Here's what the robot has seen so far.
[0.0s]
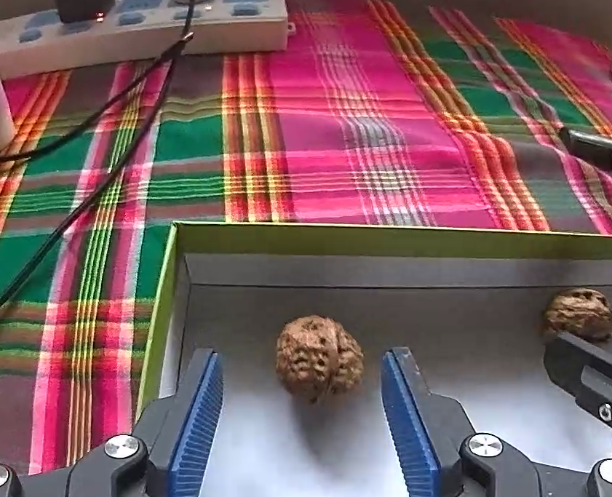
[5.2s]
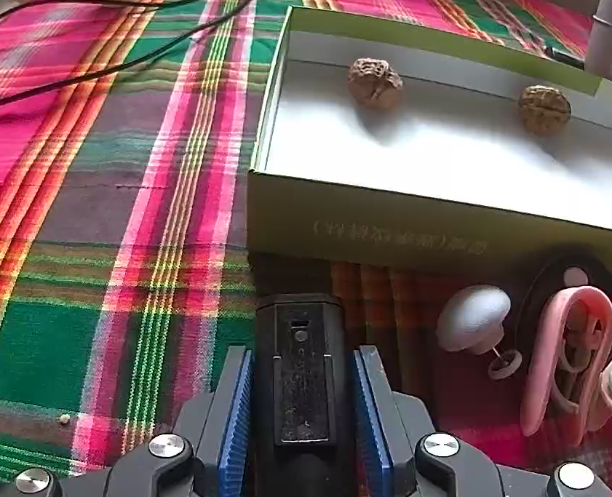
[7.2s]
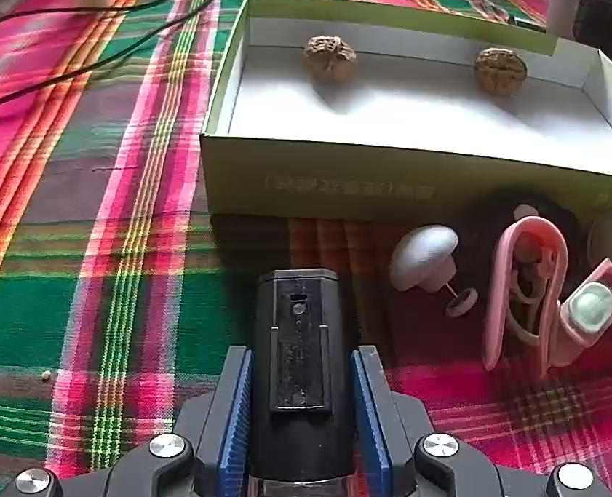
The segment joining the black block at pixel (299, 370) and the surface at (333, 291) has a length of 3 centimetres.
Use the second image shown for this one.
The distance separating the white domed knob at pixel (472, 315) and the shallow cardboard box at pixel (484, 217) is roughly 3 centimetres.
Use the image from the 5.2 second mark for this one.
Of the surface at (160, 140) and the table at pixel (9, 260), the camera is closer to the table at pixel (9, 260).
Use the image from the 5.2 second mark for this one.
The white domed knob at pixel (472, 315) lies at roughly 12 centimetres from the camera.
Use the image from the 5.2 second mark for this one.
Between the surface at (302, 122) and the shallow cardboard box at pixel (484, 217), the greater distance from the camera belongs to the surface at (302, 122).
